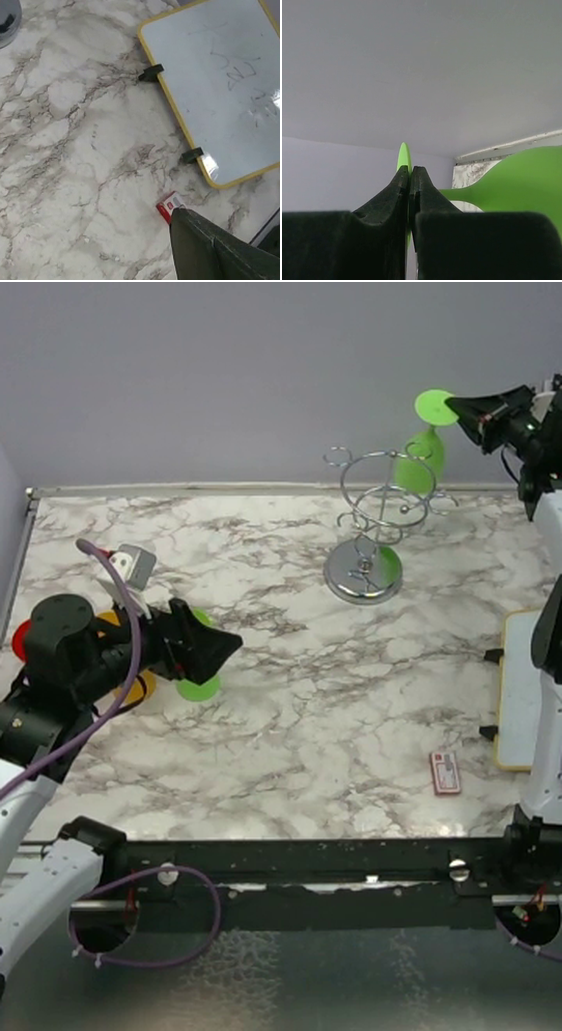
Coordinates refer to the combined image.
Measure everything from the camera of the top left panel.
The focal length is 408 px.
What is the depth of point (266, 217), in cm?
67.6
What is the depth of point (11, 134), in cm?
50.2
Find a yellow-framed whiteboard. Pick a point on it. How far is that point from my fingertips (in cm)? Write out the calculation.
Where the fingertips would meet: at (61, 217), depth: about 14.9 cm
Yellow-framed whiteboard: at (232, 83), depth: about 63.6 cm
Ahead = object depth - fingertip depth = 63.6 - 14.9 = 48.7 cm
Right of the fingertips: about 24.4 cm
Down from the fingertips: about -15.0 cm
Total distance = sqrt(ahead^2 + right^2 + down^2) = sqrt(48.7^2 + 24.4^2 + (-15.0)^2) = 56.5 cm
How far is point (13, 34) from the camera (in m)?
0.56
